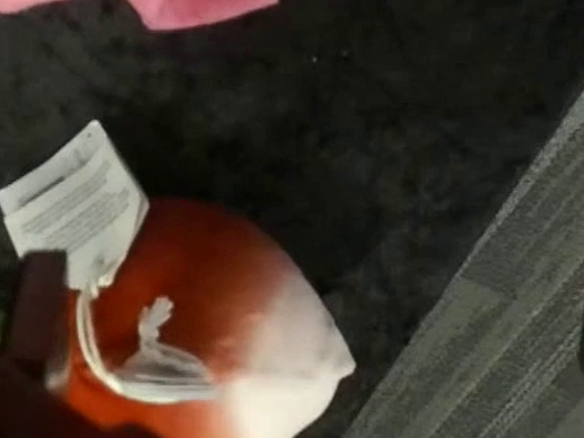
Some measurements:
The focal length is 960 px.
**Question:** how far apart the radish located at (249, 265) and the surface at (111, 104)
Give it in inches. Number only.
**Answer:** 2.3

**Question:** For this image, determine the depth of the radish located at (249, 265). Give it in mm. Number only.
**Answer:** 225

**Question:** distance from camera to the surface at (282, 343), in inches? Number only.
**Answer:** 8.6

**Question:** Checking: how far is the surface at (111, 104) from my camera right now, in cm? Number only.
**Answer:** 24.8

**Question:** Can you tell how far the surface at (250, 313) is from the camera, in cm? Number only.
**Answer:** 21.6

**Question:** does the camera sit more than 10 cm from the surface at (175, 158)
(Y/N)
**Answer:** Y.

